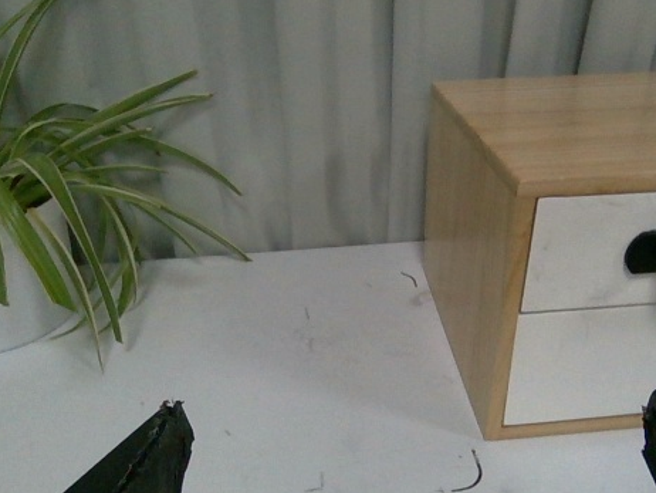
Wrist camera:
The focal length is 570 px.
The drawer at (577,243) is how far from the camera in m? Don't guess: give "NOT_FOUND" if it isn't shown. Answer: 0.330 m.
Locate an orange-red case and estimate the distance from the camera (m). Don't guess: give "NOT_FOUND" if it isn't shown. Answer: NOT_FOUND
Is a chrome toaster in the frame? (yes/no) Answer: No.
Camera-to-point (352,235) range in m? Answer: 0.662 m.
